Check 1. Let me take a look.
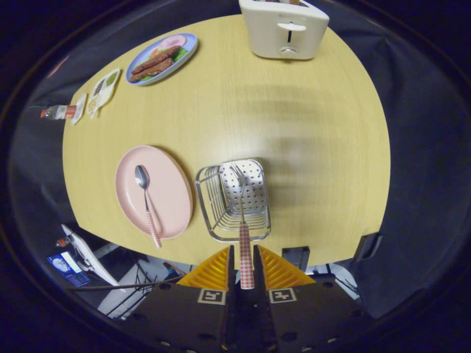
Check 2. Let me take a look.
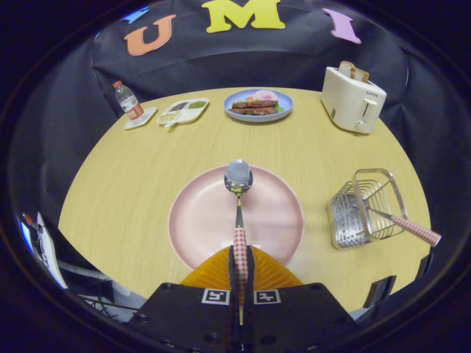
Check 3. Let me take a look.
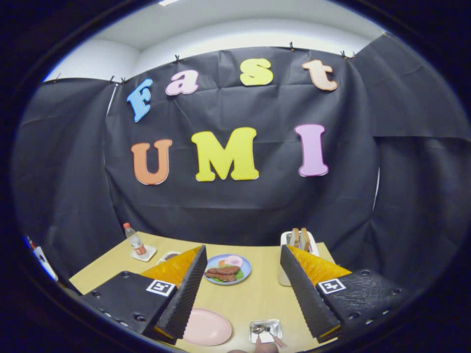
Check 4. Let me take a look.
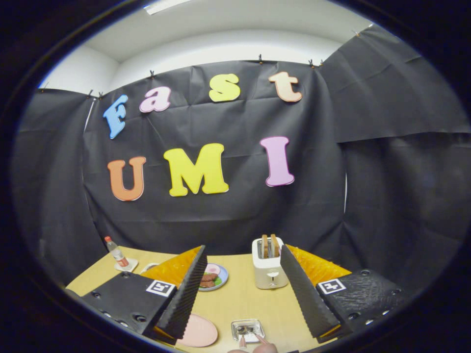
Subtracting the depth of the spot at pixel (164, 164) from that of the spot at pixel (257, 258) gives -16.1 inches.
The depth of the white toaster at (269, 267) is 15.9 inches.
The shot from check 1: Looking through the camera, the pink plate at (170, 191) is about 11.4 inches away.
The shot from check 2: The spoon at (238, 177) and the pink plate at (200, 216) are 4.2 inches apart.
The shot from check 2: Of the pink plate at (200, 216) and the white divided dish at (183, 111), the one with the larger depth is the white divided dish.
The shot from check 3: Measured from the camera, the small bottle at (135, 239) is 22.2 inches away.
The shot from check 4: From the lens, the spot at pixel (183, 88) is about 34.5 inches away.
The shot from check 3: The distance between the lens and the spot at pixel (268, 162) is 32.1 inches.
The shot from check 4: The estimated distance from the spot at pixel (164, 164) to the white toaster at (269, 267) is 32.0 inches.
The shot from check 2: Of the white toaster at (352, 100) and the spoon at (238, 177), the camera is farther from the white toaster.
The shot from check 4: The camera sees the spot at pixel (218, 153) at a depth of 34.9 inches.
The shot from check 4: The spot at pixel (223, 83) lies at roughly 35.3 inches from the camera.
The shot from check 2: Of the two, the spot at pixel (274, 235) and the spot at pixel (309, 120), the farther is the spot at pixel (309, 120).
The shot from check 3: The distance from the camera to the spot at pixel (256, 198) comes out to 32.3 inches.
